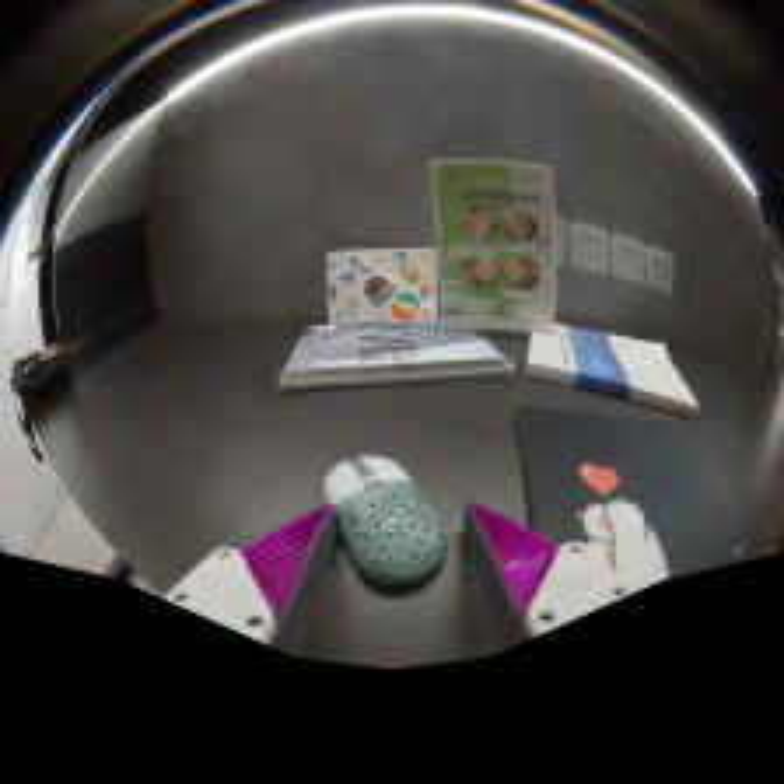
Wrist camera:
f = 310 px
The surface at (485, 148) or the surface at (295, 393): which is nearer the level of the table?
The surface at (295, 393)
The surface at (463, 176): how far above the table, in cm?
Roughly 29 cm
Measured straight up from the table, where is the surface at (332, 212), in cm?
Roughly 24 cm
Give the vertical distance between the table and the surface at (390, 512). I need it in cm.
Roughly 4 cm
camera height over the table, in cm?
Roughly 17 cm
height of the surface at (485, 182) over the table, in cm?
Roughly 28 cm
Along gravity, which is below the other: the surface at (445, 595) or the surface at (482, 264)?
The surface at (445, 595)
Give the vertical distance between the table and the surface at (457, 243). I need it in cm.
Roughly 17 cm
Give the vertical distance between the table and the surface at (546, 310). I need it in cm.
Roughly 6 cm
